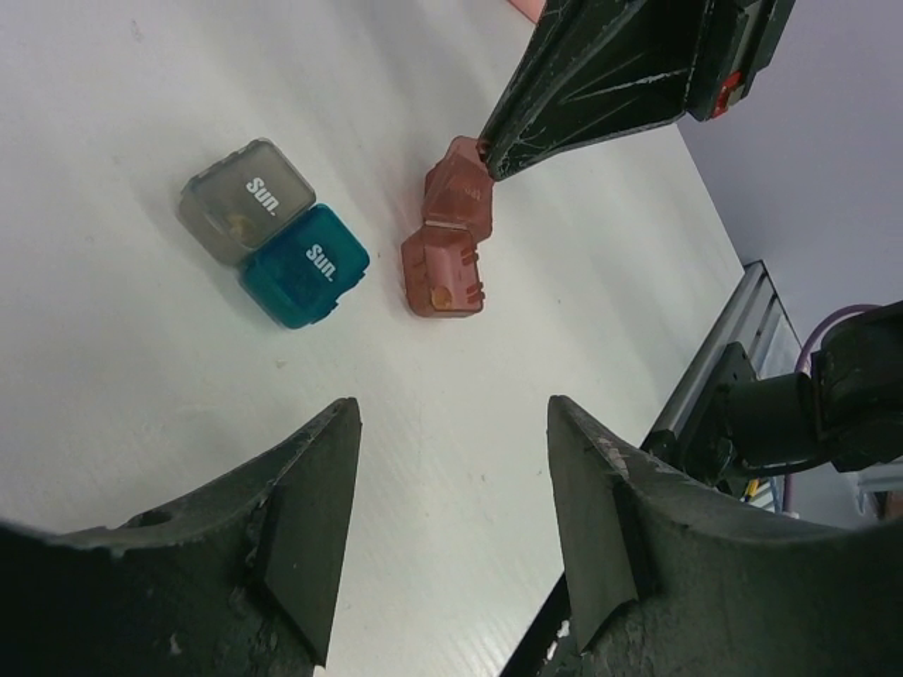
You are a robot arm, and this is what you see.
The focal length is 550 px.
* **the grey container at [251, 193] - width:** 3 cm
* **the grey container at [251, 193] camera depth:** 18 cm
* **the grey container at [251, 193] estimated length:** 4 cm
